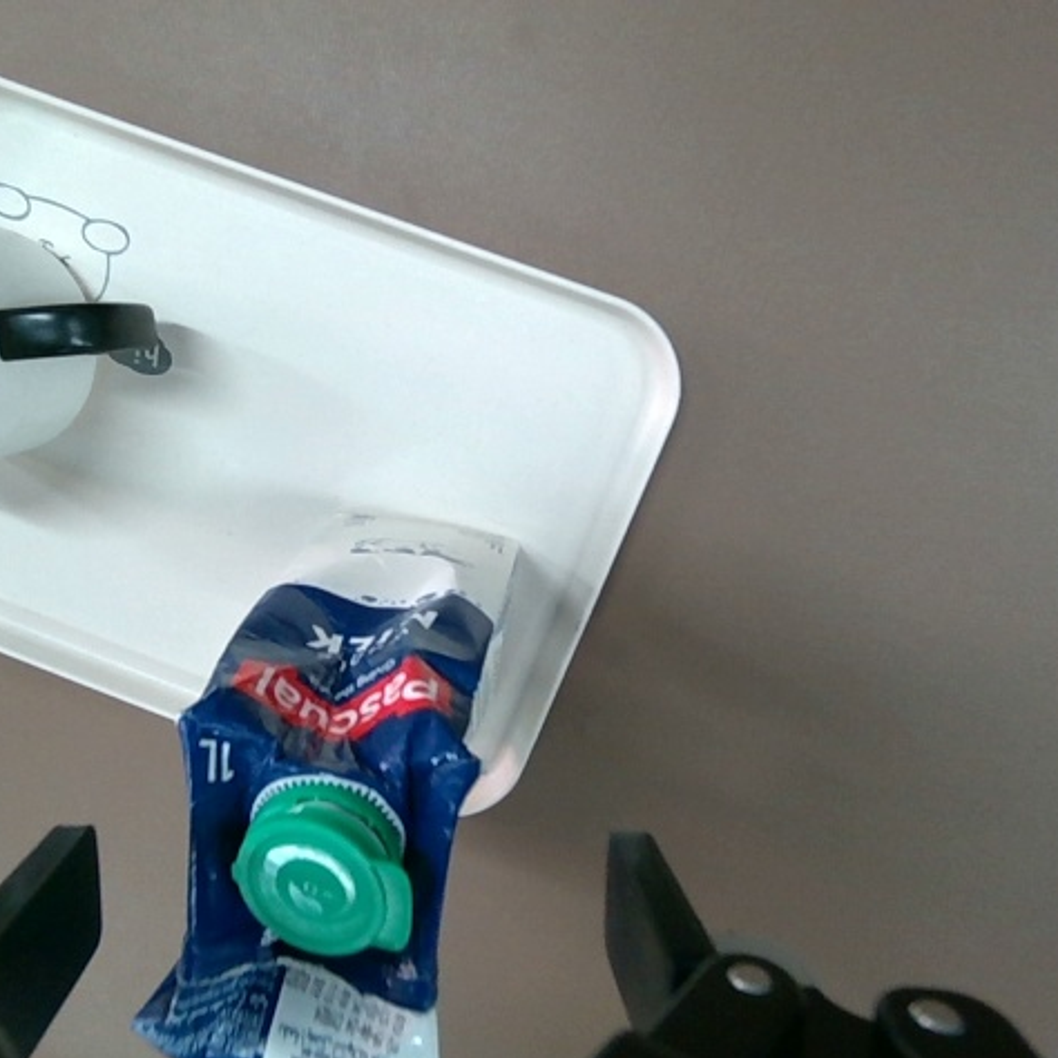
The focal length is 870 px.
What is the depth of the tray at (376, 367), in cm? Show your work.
Physical span ≈ 22.4 cm
Opposite edges: (135, 705), (317, 192)
Span in the image = √((317 − 135)² + (705 − 192)²) = 544 px
Distance from the camera = focal length × physical span / span in the image = 870 × 22.4 / 544 = 35.8 cm
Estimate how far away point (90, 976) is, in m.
0.422
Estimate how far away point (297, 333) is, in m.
0.333
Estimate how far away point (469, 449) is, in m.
0.335
